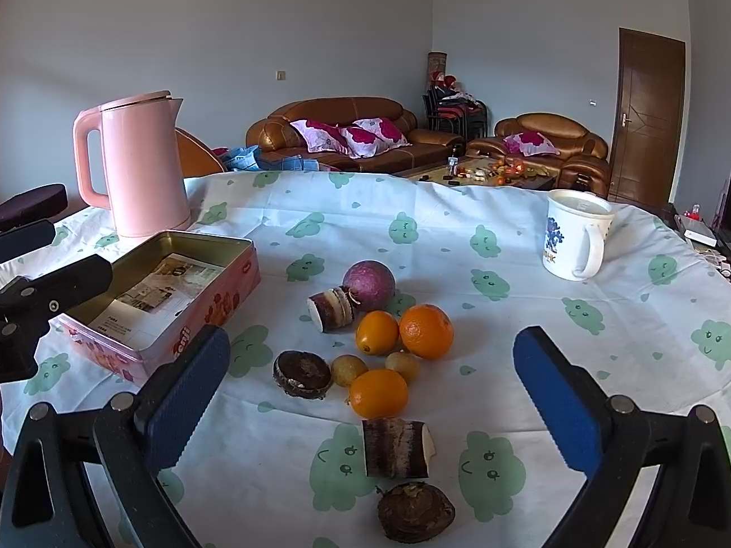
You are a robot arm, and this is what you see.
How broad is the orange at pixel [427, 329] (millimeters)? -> Maybe 44 mm.
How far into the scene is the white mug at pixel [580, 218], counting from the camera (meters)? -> 0.353 m, roughly.
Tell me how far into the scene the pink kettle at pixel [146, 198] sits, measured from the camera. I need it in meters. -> 0.447 m, roughly.
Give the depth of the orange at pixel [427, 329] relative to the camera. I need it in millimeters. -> I'd estimate 263 mm.
